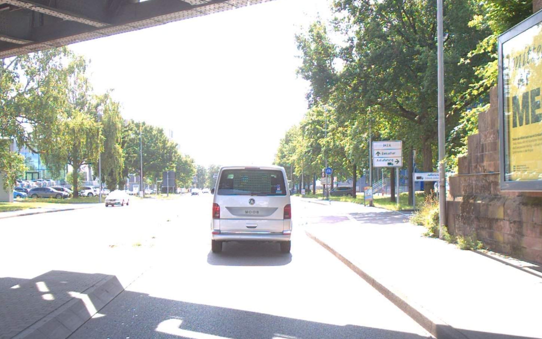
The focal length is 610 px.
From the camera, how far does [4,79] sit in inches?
1969

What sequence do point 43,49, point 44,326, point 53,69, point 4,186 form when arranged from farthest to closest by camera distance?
1. point 4,186
2. point 53,69
3. point 43,49
4. point 44,326

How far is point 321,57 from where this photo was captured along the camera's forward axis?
115 ft

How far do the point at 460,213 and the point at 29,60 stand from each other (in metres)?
12.3

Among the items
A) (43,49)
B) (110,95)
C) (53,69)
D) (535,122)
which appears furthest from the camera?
(110,95)

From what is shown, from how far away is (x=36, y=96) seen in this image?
48.5 meters

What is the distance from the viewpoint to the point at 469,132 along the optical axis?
13.9 meters

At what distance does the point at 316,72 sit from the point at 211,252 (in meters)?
22.7

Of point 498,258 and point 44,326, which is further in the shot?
point 498,258

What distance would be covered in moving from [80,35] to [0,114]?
37.6 metres

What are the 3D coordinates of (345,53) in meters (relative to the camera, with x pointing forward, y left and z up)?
(34.89, -4.25, 6.31)

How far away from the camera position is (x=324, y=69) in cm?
3979

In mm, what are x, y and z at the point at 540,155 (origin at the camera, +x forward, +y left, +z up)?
(10082, -4461, 224)

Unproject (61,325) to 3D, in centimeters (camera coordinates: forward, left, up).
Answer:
(611, 213, -151)

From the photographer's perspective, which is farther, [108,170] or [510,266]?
[108,170]

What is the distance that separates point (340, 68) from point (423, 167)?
8167 mm

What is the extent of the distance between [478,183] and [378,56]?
1948 centimetres

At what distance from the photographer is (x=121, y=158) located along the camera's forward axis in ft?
262

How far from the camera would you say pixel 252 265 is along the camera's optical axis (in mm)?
12004

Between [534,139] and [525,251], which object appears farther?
[525,251]

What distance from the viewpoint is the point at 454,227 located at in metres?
14.6

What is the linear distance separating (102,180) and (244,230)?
68702mm

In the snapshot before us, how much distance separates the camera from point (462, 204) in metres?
14.2
